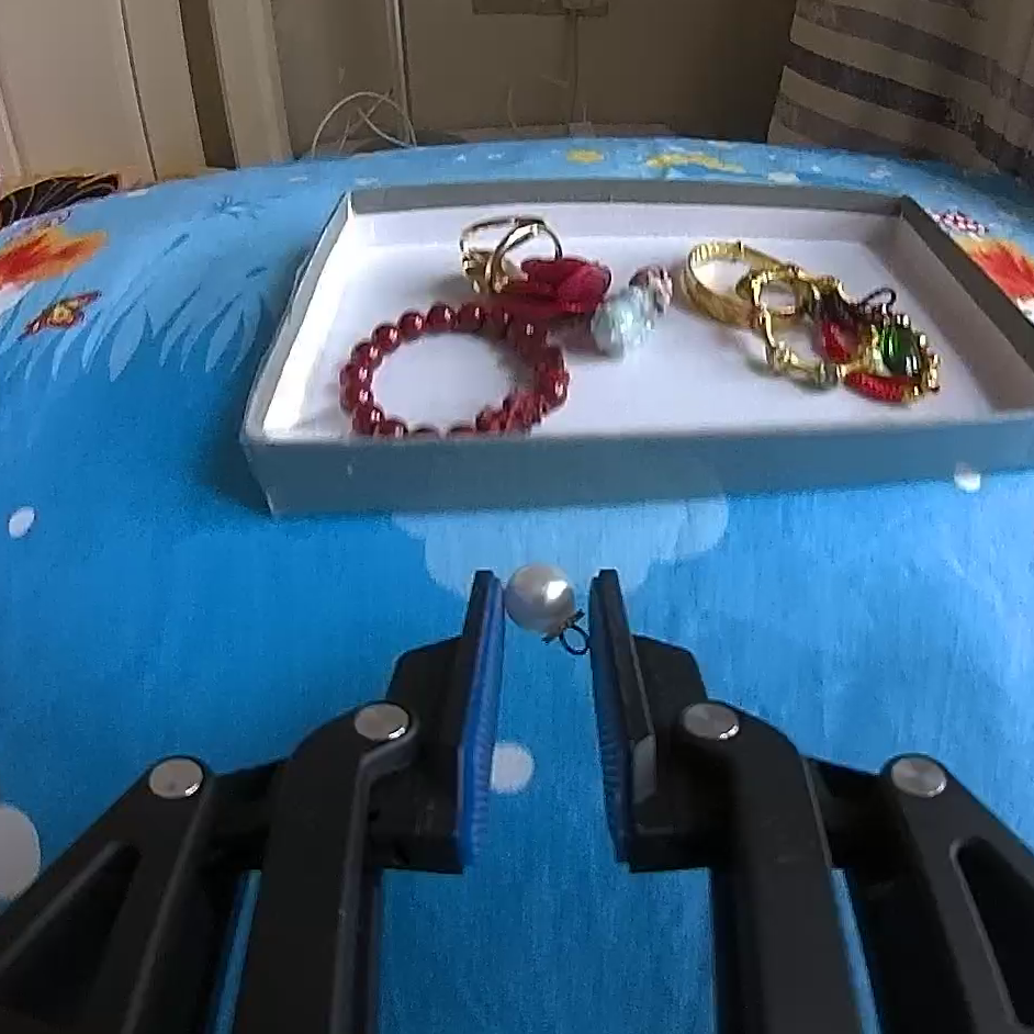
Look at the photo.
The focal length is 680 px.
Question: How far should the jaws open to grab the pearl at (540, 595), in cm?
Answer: 1.4 cm

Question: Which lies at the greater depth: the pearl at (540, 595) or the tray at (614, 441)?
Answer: the tray

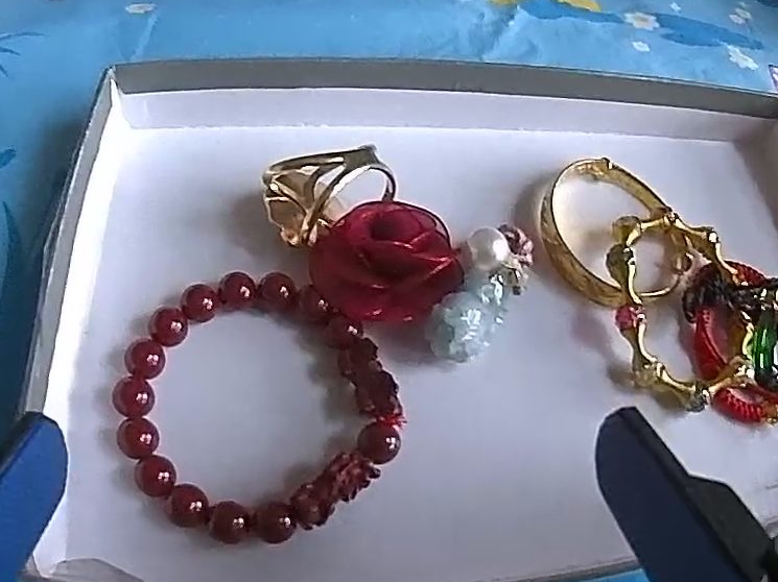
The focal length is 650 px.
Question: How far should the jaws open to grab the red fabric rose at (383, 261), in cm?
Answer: 4.0 cm

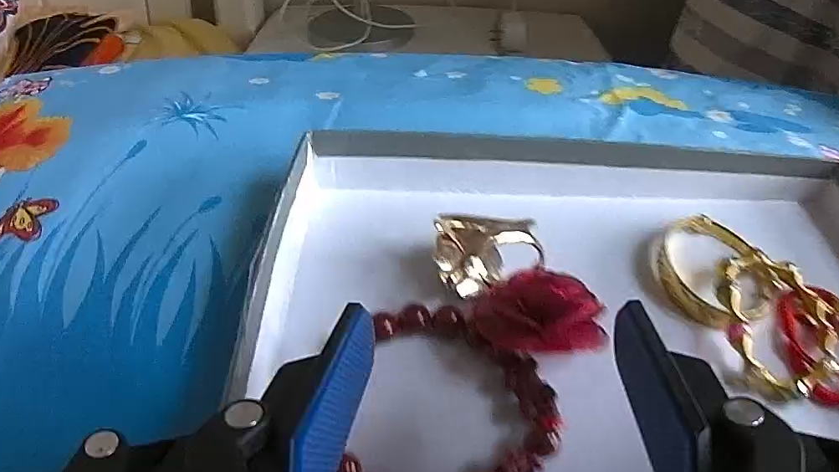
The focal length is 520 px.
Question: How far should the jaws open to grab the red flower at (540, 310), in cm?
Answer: 2.9 cm

